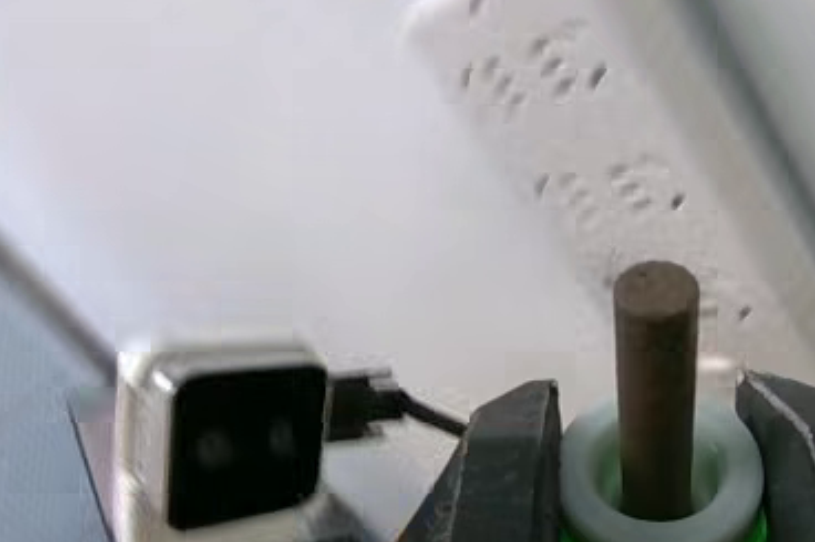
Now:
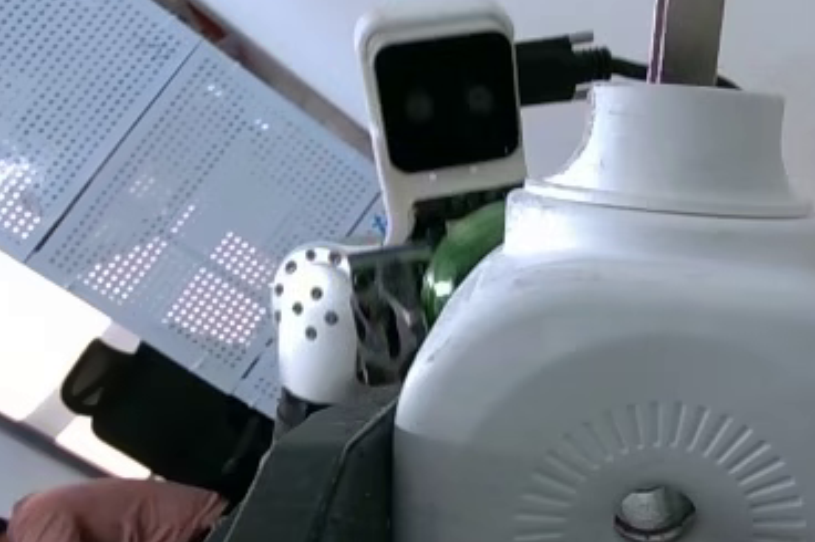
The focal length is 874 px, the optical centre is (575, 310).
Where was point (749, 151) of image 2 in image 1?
moved
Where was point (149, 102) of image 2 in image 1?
out of view
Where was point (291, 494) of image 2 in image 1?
on the gripper
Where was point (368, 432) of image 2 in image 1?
on the gripper
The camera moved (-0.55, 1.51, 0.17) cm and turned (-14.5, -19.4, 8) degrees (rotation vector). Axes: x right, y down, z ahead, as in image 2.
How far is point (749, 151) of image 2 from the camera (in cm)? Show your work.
Match in image 1: it moved, so can't triangulate
Estimated depth ≈ 9.2 cm
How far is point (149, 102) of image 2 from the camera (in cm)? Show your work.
Match in image 1: out of view, so can't triangulate
Estimated depth ≈ 131.5 cm
